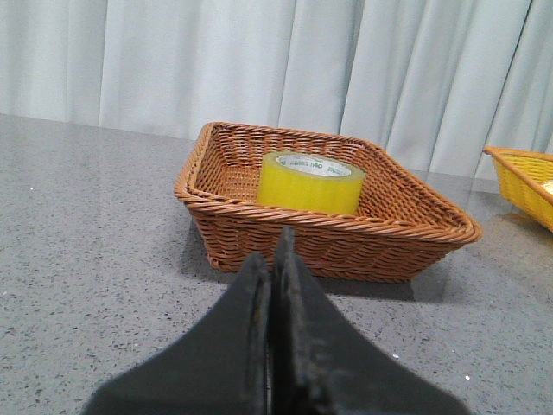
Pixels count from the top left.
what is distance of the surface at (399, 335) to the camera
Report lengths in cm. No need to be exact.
29
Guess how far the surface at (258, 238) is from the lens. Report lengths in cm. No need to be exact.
31
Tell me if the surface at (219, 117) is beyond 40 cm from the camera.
yes
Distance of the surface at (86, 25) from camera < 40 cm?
no
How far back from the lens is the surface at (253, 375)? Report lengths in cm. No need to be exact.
7
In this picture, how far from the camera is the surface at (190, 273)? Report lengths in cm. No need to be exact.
33
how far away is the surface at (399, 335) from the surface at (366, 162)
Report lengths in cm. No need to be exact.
31
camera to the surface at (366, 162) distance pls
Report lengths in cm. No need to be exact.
57
